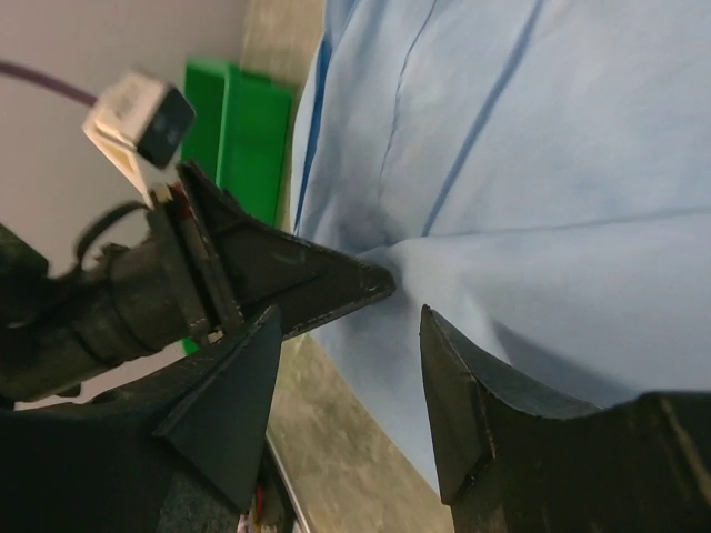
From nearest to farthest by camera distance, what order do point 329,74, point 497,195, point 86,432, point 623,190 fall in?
point 86,432 → point 623,190 → point 497,195 → point 329,74

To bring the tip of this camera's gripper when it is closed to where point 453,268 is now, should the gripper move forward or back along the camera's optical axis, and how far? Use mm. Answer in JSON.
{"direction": "forward", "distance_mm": 65}

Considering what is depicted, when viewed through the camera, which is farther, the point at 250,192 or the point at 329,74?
the point at 250,192

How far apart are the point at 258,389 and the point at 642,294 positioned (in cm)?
12.2

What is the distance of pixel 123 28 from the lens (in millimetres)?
508

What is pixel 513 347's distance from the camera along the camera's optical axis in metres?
0.184

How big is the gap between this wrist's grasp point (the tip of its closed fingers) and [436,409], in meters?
0.047

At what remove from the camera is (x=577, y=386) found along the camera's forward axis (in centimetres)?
15.9

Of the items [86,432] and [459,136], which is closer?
[86,432]

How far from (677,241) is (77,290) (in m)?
0.256

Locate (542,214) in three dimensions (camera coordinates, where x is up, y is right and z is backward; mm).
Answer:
(19, 70, -171)

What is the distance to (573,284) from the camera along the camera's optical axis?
0.159m

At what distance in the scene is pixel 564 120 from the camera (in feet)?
0.533

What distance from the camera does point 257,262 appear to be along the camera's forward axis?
215 millimetres

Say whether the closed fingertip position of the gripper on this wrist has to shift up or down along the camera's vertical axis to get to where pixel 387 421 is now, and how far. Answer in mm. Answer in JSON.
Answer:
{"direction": "down", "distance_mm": 78}

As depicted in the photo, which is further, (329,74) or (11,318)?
(329,74)

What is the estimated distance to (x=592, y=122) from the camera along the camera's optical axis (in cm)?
15.3

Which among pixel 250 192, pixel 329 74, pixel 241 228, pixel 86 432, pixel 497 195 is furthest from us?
pixel 250 192

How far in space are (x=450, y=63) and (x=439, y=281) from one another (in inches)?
4.28

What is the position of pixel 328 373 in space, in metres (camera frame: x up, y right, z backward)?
(-0.086, -0.028, -0.342)

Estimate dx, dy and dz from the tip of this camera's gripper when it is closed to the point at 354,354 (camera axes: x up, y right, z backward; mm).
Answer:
(-44, -1, -153)

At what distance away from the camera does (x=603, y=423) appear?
0.132ft

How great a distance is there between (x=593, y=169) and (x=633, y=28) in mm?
46

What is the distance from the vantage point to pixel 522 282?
0.180m

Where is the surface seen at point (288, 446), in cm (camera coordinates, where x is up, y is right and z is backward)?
(-17.8, -7.4, -42.4)

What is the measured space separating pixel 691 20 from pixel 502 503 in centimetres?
14.5

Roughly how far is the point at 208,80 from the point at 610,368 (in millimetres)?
565
